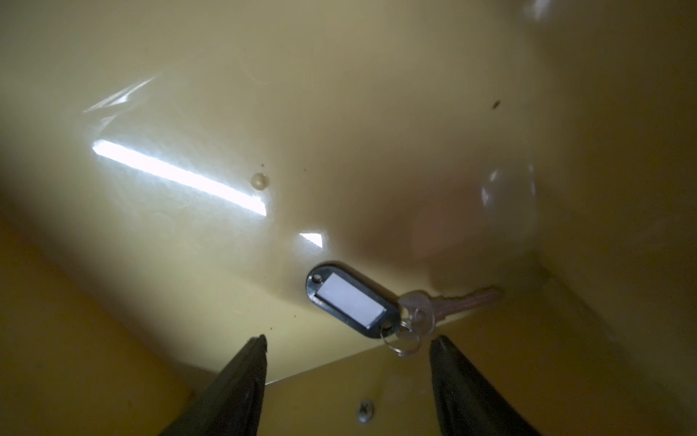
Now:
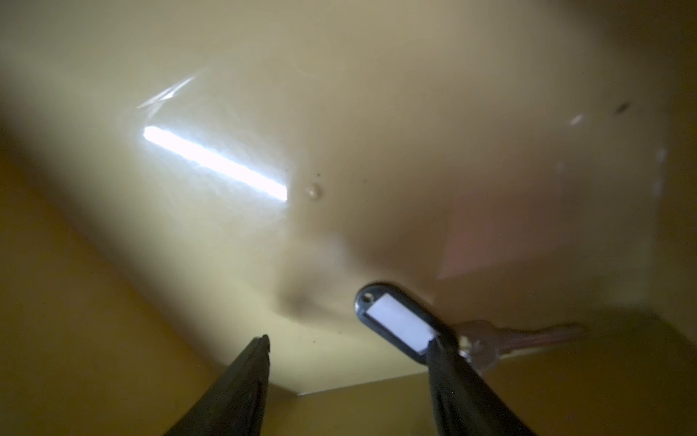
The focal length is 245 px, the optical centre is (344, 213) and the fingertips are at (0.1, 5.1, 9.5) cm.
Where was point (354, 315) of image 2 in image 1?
[307, 297]
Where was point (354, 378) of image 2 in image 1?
[313, 361]
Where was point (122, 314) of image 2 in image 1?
[64, 314]
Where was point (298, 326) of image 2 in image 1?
[254, 314]
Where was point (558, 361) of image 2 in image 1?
[480, 321]
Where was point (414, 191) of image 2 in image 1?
[349, 177]
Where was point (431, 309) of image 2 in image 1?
[374, 285]
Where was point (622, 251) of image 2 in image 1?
[517, 222]
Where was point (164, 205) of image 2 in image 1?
[113, 201]
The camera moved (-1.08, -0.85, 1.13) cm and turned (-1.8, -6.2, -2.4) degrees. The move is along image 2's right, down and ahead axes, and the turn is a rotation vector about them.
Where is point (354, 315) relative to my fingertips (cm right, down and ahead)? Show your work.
Match in image 1: (307, 297)
Lens distortion: small
Corrected for the turn = (307, 297) rotated by (1.8, 6.2, 2.4) degrees = (331, 287)
Disparity in y = 287 − 315 = -28 px
Pixels from centre = 287 − 213 = 74 px
Depth = (focal length × move down − pixels from centre × move ahead) ÷ disparity = (245 × (-0.85) − 74 × 1.13) ÷ (-28) = (-208.25 − 83.62) ÷ (-28) = -291.87 ÷ (-28) = 10.4 cm
Right of the camera ≈ 0.4 cm
Down from the camera ≈ 4.0 cm
From the fingertips = (right, down, depth) − fingertips = (0.4, 4.0, 10.4) − (0.1, 5.1, 9.5) = (0.3, -1.1, 0.9) cm
Would closing now pinch that exact spot? maybe
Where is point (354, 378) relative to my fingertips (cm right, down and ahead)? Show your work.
Match in image 1: (313, 361)
Lens distortion: small
Corrected for the turn = (313, 361) rotated by (1.8, 6.2, 2.4) degrees = (334, 349)
Disparity in y = 349 − 378 = -29 px
Pixels from centre = 349 − 213 = 136 px
Depth = (focal length × move down − pixels from centre × move ahead) ÷ disparity = (245 × (-0.85) − 136 × 1.13) ÷ (-29) = (-208.25 − 153.68) ÷ (-29) = -361.93 ÷ (-29) = 12.5 cm
Right of the camera ≈ 0.5 cm
Down from the camera ≈ 7.9 cm
From the fingertips = (right, down, depth) − fingertips = (0.5, 7.9, 12.5) − (0.1, 5.1, 9.5) = (0.4, 2.8, 3.0) cm
Would closing now pinch that exact spot? no
